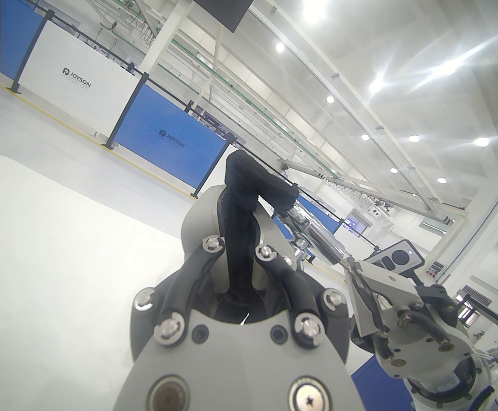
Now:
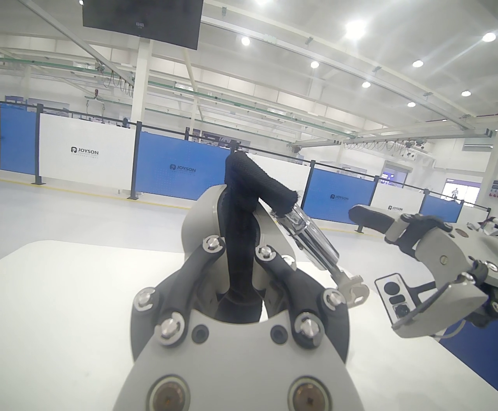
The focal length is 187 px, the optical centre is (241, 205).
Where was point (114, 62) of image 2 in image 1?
[145, 4]
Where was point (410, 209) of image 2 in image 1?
[357, 257]
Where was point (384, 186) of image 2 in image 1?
[345, 230]
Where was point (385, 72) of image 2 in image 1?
[385, 134]
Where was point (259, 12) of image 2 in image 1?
[304, 29]
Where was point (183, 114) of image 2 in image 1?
[192, 86]
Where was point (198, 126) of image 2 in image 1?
[202, 104]
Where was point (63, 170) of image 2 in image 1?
[45, 87]
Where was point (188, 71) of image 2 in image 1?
[215, 48]
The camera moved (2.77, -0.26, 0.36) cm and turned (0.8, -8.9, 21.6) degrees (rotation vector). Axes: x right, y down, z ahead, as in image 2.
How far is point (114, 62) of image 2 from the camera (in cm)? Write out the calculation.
In image 1: (145, 4)
Lens distortion: too large to triangulate
Estimated depth ≈ 407.3 cm
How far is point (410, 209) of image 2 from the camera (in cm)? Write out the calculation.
In image 1: (357, 257)
Lens distortion: too large to triangulate
Estimated depth ≈ 350.1 cm
